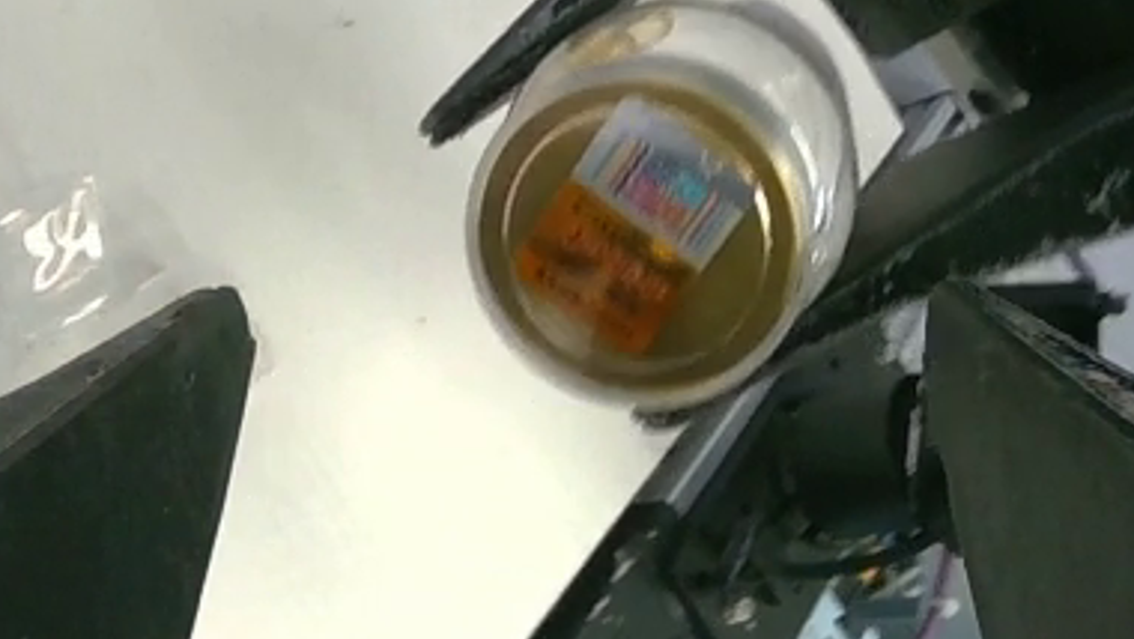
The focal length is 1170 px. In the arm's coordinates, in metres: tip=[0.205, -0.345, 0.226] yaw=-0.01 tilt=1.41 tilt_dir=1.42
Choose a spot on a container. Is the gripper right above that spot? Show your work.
Container: at (663, 177)
Where the gripper would land: (581, 309)
Error right in the image ≈ -0.012 m (measured parallel to the ground, though from here the point appears right of the landing spot)
Error up in the image ≈ 0.005 m
Image right, in the arm's axes = (cos(yaw), sin(yaw)) = (cos(-0.01), sin(-0.01)) = (1.000, -0.010)
Image up, in the arm's axes = (-sin(yaw), cos(yaw)) = (0.010, 1.000)
Move = error right · image right + error up · image up = -0.012 · (1.000, -0.010) + 0.005 · (0.010, 1.000) = (-0.012, 0.005) m
Target = tip + move = (0.205, -0.345) + (-0.012, 0.005) = (0.193, -0.340) m
Distance to move = √((-0.012)² + 0.005²) = 0.013 m
Lined up (within 0.02 m)? 0.013 < 0.02, so yes
